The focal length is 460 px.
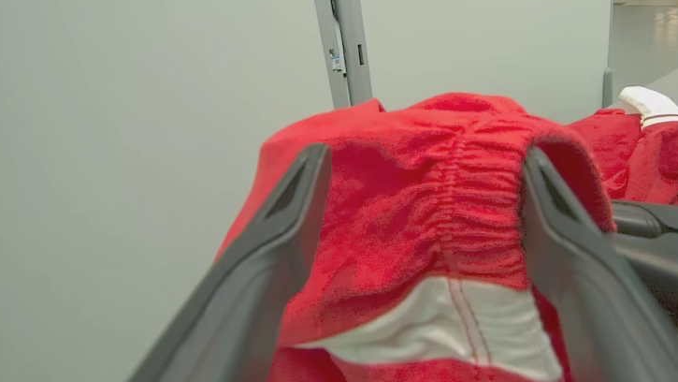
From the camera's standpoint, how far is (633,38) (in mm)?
2672

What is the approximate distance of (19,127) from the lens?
0.523 m

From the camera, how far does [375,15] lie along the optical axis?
748mm

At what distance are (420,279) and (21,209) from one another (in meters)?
0.573

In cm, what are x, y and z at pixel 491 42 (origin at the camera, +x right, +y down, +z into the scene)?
(33.1, -32.1, 93.5)

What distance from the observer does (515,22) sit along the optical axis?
0.963m

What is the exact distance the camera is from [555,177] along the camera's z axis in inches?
3.47

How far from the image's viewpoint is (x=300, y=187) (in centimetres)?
9.4

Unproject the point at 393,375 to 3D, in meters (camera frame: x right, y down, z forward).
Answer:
(0.013, 0.043, 0.111)

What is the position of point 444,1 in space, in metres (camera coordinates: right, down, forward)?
(0.201, -0.361, 0.824)

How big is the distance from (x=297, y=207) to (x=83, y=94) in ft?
1.800

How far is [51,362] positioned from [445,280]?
65.7 cm

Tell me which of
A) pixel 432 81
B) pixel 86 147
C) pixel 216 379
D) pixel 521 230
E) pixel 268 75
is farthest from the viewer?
pixel 432 81

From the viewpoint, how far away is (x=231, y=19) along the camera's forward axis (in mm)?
614

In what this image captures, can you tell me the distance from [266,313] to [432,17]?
83.9cm

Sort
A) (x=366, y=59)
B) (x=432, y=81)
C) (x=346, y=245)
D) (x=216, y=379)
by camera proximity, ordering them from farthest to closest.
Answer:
(x=432, y=81) → (x=366, y=59) → (x=346, y=245) → (x=216, y=379)

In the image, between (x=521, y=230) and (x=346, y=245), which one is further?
(x=346, y=245)

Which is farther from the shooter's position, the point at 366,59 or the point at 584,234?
the point at 366,59

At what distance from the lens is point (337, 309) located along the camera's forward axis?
11.4 cm

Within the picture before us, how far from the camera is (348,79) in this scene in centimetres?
75.8

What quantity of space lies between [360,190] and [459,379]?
1.90 inches

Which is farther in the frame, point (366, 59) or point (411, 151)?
point (366, 59)

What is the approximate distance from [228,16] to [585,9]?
100.5 cm
